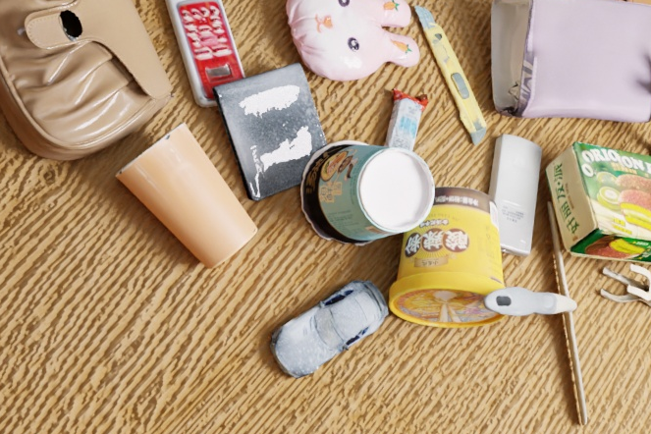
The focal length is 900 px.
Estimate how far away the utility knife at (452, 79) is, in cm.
103.7
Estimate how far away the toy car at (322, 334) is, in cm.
87.1
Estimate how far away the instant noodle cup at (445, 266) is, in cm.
90.9
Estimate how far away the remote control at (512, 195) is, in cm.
101.7
